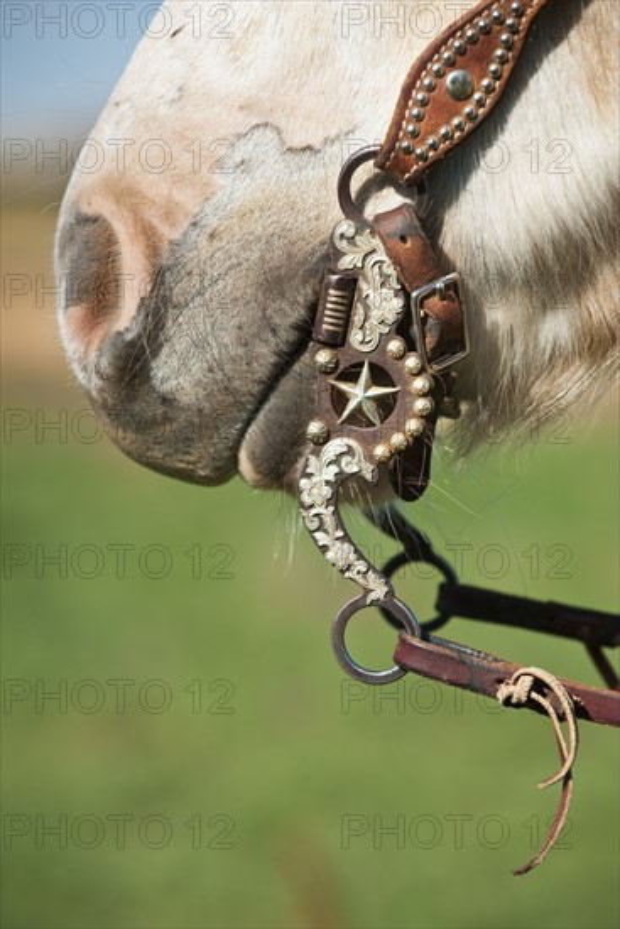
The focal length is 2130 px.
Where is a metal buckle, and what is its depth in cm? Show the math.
Pixel: (418, 320)
Edge pixels: (436, 281), (440, 370)
Apparent span = sqrt((440 - 436)^2 + (370 - 281)^2) = 89 px
Actual span ≈ 3.8 cm
Depth = focal length * actual span / apparent span = 2130 * 3.8 / 89 = 90.9 cm
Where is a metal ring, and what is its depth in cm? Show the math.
Pixel: (342, 646)
Edge pixels: (350, 676), (392, 597)
Apparent span = sqrt((392 - 350)^2 + (676 - 597)^2) = 89 px
Actual span ≈ 3.9 cm
Depth = focal length * actual span / apparent span = 2130 * 3.9 / 89 = 93.3 cm
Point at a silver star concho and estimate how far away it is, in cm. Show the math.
Pixel: (364, 396)
Edge pixels: (330, 380), (377, 404)
Apparent span = sqrt((377 - 330)^2 + (404 - 380)^2) = 53 px
Actual span ≈ 2.3 cm
Depth = focal length * actual span / apparent span = 2130 * 2.3 / 53 = 92.4 cm
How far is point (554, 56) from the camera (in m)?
0.867
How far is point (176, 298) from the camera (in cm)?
92.5
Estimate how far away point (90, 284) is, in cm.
95.3
